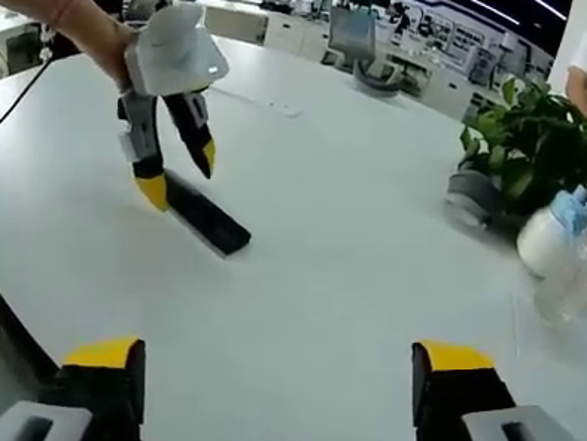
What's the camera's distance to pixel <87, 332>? ~206 millimetres
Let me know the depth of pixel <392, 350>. ~268 millimetres
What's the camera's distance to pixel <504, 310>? ~335 millimetres
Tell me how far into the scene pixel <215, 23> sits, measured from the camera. ~2793 millimetres
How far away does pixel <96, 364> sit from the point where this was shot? ~82 millimetres
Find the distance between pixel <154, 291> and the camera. ~257 millimetres
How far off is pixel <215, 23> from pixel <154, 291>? ~3404 millimetres
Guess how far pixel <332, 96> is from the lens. ~793 millimetres
